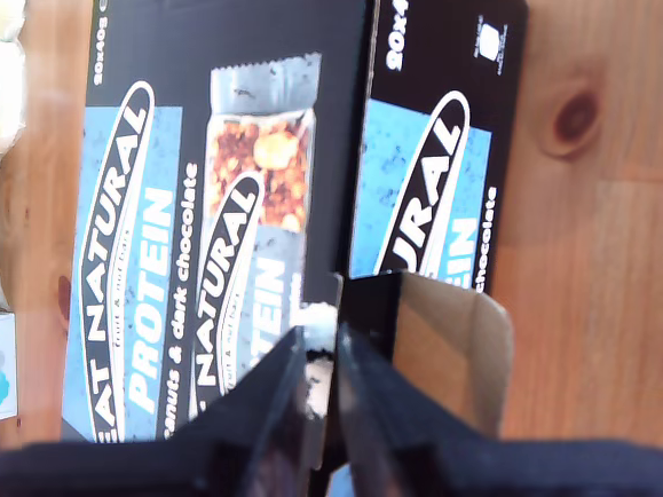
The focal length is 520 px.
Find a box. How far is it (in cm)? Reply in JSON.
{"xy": [244, 68], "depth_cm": 14.1}
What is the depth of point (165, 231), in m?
0.166
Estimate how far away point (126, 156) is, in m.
0.183
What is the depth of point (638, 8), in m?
0.158
